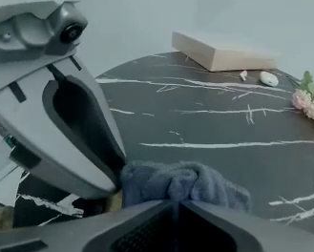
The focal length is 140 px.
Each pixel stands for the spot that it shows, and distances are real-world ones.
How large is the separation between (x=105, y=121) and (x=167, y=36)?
2.830 ft

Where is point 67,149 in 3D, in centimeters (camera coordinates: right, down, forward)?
(-5.4, 1.4, 8.1)

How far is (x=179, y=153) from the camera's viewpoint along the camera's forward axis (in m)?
0.162

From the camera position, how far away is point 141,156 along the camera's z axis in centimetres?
16.0

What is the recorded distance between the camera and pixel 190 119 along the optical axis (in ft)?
0.670

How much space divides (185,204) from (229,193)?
4.2 centimetres

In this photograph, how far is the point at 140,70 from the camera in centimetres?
33.1

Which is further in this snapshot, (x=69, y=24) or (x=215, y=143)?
(x=215, y=143)

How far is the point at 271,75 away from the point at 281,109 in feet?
0.439

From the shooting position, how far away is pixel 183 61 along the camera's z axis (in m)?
0.383

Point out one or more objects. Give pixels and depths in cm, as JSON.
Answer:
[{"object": "cloth", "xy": [178, 185], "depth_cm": 11.1}]

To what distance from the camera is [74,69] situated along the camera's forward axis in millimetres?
116

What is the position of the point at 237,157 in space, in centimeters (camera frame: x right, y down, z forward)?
(9.6, 3.9, 15.4)

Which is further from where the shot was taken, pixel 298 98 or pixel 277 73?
pixel 277 73

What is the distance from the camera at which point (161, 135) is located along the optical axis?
182mm

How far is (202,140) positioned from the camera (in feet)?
0.578

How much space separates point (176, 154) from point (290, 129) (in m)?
0.214

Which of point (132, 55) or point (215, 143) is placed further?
point (132, 55)
